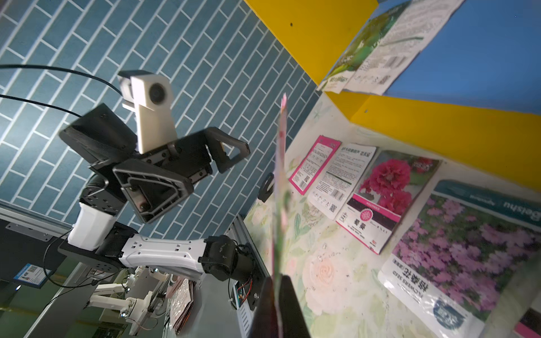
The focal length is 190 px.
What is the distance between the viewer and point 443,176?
29.3 centimetres

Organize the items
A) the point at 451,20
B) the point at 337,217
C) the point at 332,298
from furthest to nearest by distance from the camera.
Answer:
the point at 337,217
the point at 332,298
the point at 451,20

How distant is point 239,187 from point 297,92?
0.451m

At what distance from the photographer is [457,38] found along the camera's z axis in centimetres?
22.2

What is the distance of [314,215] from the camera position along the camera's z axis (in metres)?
0.466

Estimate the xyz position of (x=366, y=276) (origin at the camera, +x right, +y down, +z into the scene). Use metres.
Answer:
(0.151, 0.152, 0.308)

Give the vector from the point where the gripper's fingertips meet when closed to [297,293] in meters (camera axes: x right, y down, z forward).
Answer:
(0.050, 0.177, 0.296)

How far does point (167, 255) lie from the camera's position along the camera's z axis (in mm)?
456

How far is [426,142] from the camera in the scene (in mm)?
338

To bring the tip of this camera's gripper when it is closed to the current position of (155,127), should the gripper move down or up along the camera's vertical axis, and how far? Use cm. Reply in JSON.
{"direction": "up", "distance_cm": 10.1}

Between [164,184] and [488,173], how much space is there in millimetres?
399

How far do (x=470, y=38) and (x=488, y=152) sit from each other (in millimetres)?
149

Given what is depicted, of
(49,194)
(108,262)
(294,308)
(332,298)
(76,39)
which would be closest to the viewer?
(294,308)

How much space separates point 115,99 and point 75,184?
0.278m

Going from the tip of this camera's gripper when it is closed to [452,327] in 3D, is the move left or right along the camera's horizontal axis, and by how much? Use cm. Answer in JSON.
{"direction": "right", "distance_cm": 19.9}

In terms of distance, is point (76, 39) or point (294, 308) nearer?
point (294, 308)

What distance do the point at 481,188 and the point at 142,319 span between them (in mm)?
1448

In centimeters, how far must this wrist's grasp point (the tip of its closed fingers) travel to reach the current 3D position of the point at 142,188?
16.7

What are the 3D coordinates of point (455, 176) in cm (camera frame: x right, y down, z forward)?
(27.1, 0.2, 28.1)

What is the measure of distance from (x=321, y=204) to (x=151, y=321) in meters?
1.207

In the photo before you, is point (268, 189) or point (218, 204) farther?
point (218, 204)

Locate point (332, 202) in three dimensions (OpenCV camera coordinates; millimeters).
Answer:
(136, 59, 438)

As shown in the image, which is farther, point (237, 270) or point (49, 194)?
point (49, 194)

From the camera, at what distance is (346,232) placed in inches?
14.82

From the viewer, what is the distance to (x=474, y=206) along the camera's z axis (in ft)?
0.811

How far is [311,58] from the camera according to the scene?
44.2cm

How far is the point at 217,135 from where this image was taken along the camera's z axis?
0.272m
